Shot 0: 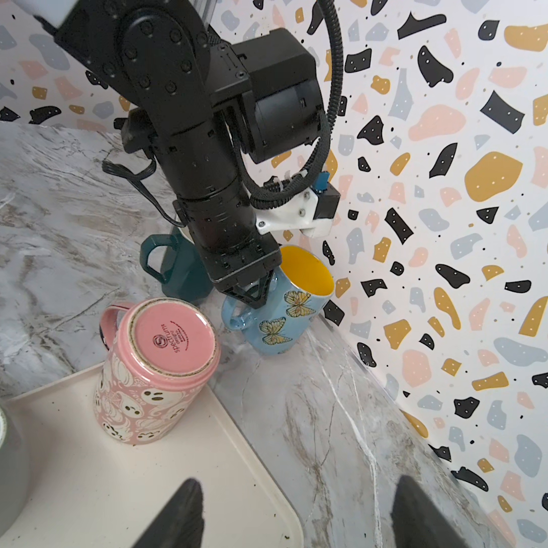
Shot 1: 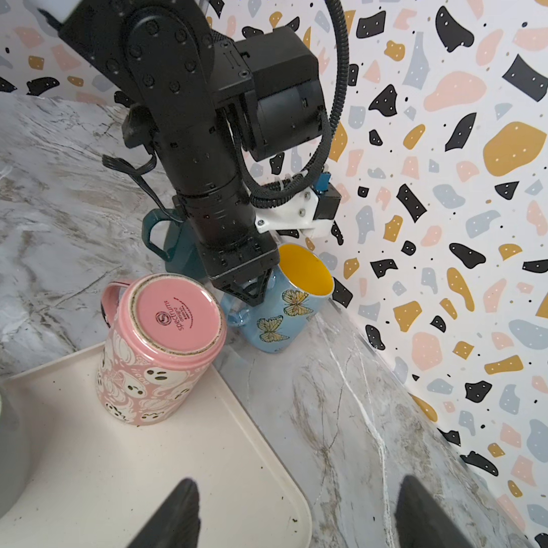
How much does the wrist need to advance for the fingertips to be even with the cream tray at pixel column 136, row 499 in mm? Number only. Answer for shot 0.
138
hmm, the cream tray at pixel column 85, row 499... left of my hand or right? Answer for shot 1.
left
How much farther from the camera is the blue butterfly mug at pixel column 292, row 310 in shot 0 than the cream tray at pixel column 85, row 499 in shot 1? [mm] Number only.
122
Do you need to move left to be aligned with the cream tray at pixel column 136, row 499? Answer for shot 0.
Yes
